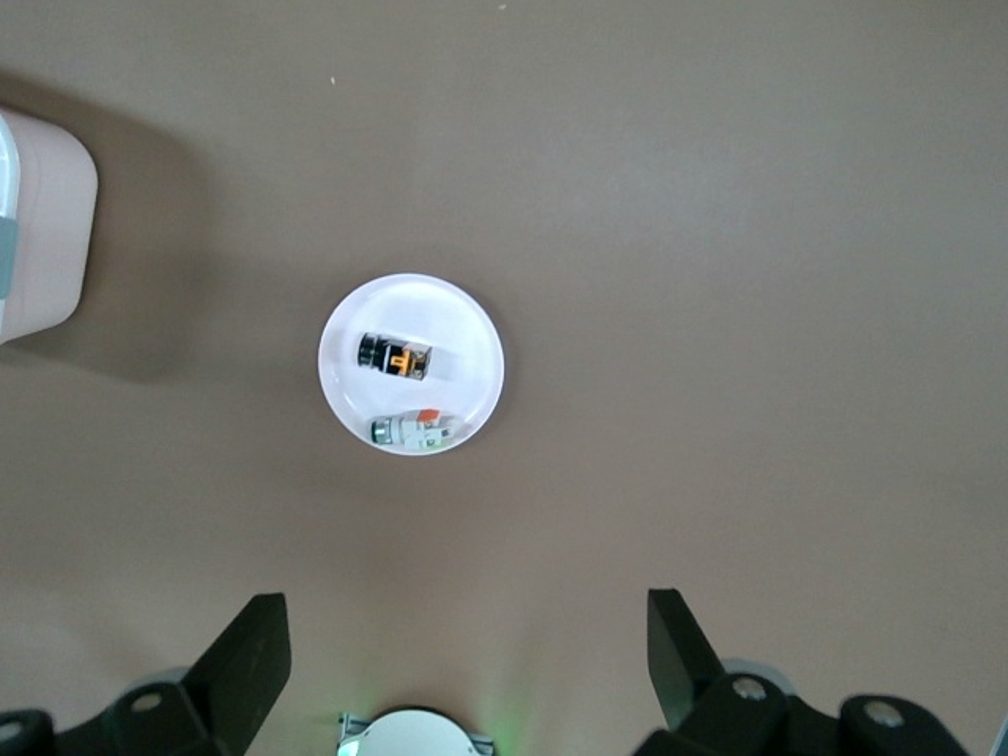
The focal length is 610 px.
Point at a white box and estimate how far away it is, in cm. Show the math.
Location: (48, 169)
Opposite edges: (48, 125), (48, 326)
Size in the image = 326 - 125 = 201 px
Actual size: about 17.7 cm
Distance = focal length * actual size / size in the image = 610 * 17.7 / 201 = 53.7 cm
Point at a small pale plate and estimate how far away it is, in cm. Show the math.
Location: (407, 306)
Opposite edges: (318, 364), (503, 364)
Size in the image = 503 - 318 = 185 px
Actual size: about 18.3 cm
Distance = focal length * actual size / size in the image = 610 * 18.3 / 185 = 60.3 cm
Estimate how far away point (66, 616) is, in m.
0.706
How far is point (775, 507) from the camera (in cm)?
64.9
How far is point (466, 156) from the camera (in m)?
0.571
